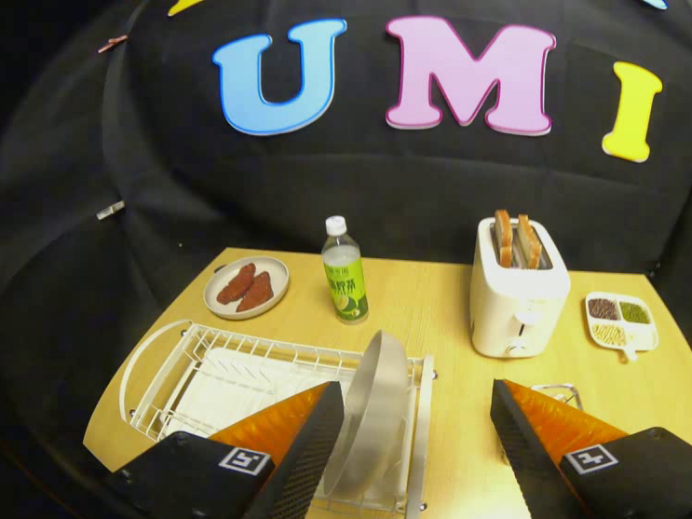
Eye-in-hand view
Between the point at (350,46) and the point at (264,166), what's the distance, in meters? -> about 0.361 m
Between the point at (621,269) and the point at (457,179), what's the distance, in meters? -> about 0.599 m
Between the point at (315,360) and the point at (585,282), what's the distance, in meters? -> about 0.564 m
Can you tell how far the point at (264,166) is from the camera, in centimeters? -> about 67.3 cm
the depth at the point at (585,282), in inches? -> about 19.5 in
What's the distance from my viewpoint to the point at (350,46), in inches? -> about 18.6 in
